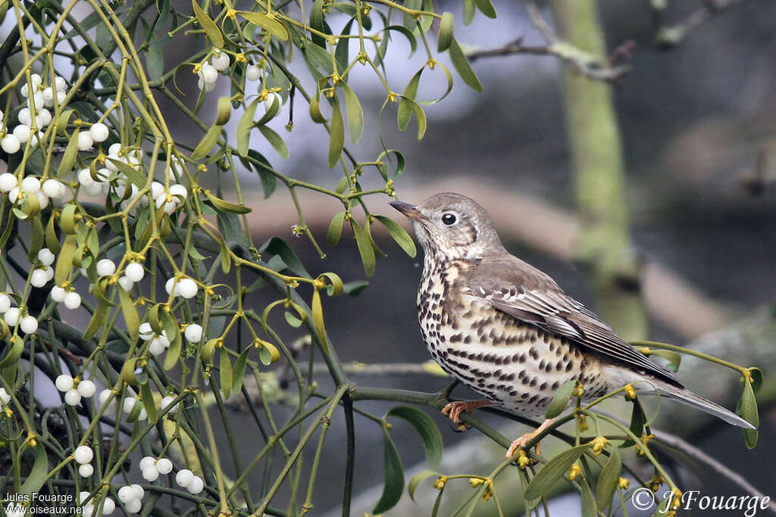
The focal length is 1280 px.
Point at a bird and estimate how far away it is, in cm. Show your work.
Pixel: (517, 322)
Edges: (392, 204), (752, 428)
Apparent span = sqrt((752 - 392)^2 + (428 - 204)^2) = 424 px
Actual span: about 30.2 cm
Distance from the camera = focal length * actual span / apparent span = 1280 * 30.2 / 424 = 91.2 cm
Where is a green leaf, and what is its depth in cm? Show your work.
Pixel: (749, 413)
Edges: (746, 379), (752, 448)
Apparent span = sqrt((752 - 746)^2 + (448 - 379)^2) = 69 px
Actual span: about 3.8 cm
Distance from the camera = focal length * actual span / apparent span = 1280 * 3.8 / 69 = 70.5 cm
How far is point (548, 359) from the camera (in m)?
0.900
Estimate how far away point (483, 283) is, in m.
0.932
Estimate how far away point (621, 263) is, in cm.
134.0
